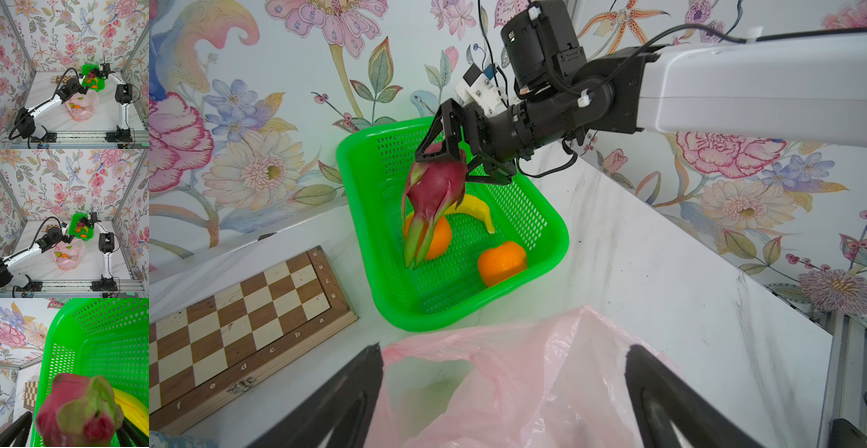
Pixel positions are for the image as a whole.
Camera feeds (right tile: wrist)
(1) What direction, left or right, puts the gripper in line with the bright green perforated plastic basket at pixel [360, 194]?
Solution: left
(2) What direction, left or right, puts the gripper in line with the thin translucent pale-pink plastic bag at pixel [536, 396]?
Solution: right
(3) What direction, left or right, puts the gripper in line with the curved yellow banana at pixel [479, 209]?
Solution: left
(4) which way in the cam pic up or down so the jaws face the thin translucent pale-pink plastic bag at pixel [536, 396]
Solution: down
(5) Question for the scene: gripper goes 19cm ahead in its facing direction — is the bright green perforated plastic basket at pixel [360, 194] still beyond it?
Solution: yes
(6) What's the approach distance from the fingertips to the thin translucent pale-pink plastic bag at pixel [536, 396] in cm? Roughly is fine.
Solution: 3cm
